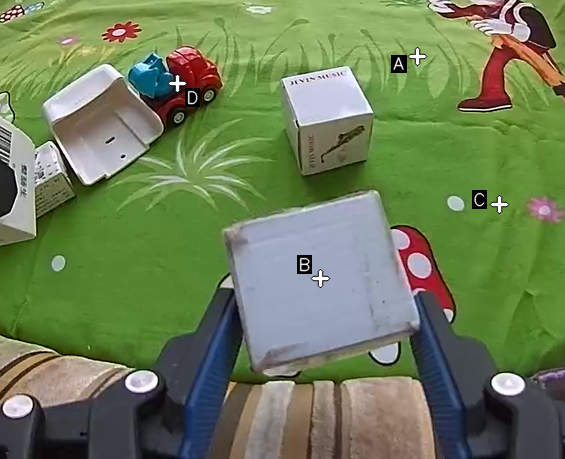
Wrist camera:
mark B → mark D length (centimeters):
20
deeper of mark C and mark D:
mark D
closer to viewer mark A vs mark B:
mark B
